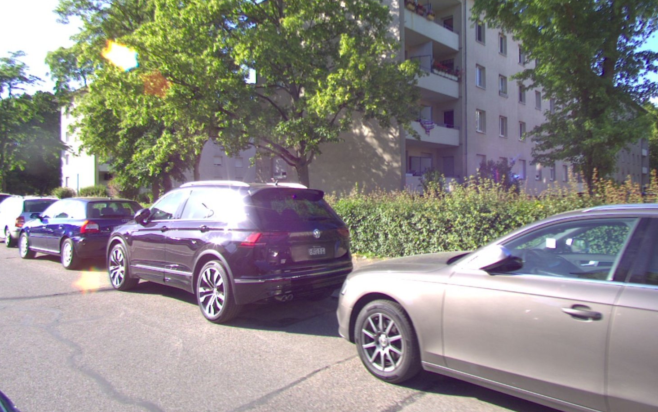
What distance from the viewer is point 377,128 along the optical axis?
2235 centimetres

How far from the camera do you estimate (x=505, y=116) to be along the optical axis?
30101 millimetres

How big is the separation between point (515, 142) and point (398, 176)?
1433 centimetres

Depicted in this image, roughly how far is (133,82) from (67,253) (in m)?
7.80

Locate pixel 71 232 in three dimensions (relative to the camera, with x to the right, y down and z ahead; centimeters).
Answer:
(-495, 48, 905)

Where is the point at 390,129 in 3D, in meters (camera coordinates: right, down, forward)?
(3.04, -3.66, 21.79)

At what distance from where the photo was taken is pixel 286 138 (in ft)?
72.6

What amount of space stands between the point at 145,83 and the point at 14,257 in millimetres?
6781

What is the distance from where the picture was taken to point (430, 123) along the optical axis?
2363 cm

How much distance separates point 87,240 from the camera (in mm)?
8835

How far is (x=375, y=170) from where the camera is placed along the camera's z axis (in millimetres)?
22537

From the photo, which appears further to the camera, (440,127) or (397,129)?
(440,127)

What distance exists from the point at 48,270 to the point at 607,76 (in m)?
17.4

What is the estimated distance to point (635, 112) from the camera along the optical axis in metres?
15.4

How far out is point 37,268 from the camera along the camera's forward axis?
29.4 feet

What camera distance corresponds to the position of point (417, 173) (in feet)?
77.8

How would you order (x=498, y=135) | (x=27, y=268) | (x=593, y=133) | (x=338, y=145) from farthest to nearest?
(x=498, y=135), (x=338, y=145), (x=593, y=133), (x=27, y=268)

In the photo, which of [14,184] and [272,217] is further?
[14,184]

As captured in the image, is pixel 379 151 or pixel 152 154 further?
pixel 152 154

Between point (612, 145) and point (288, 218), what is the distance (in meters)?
14.0

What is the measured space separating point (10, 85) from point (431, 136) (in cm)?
3510

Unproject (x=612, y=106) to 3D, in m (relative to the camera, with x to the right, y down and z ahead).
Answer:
(10.38, -3.53, 15.61)

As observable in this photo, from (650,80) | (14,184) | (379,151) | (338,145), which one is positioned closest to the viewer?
(650,80)
